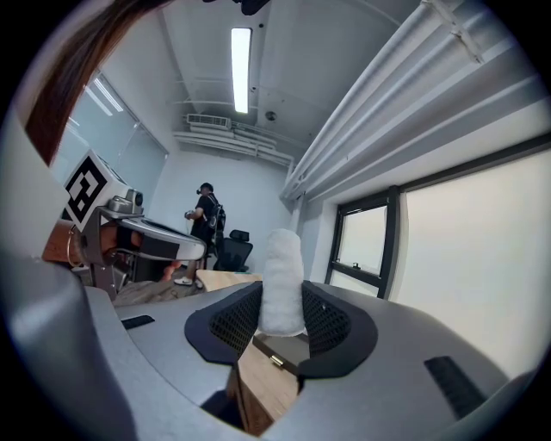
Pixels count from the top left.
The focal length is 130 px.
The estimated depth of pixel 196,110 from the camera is 2.28 metres.
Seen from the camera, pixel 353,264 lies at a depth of 1.41 metres.
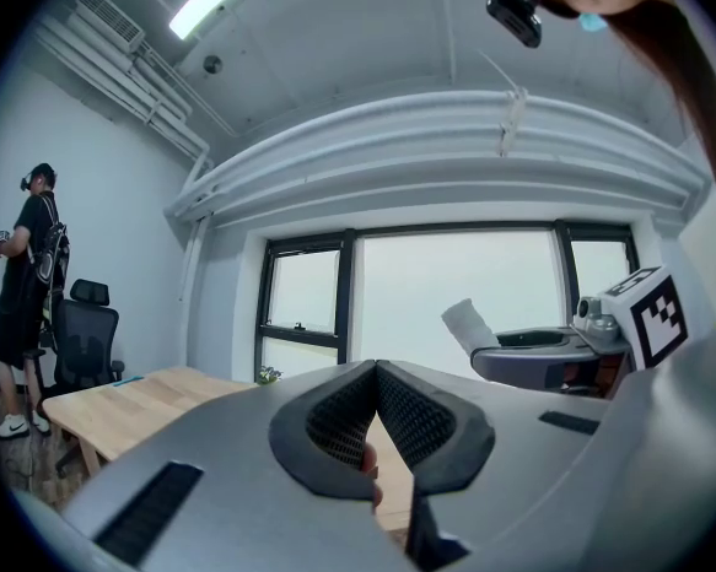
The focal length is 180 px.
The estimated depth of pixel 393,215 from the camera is 1.20 metres.
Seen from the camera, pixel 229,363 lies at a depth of 1.45 metres.
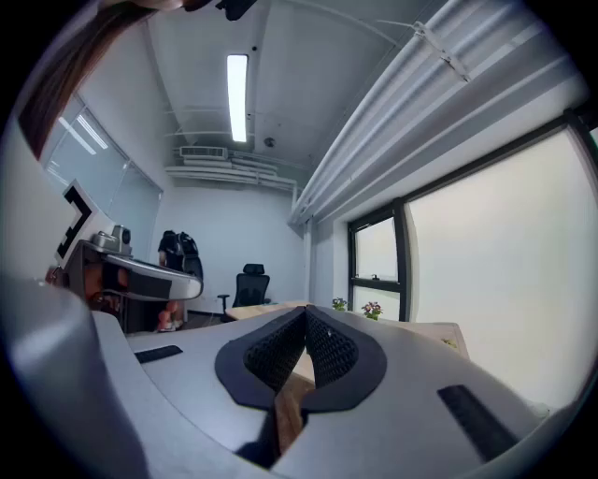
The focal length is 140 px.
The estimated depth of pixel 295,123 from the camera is 2.01 metres.
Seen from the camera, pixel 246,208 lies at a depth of 3.04 metres.
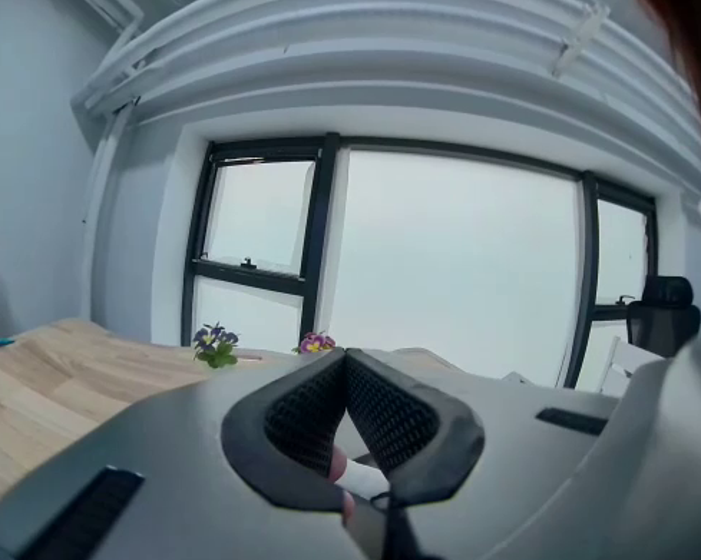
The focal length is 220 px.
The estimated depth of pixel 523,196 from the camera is 1.03 metres.
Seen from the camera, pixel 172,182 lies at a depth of 1.02 metres.
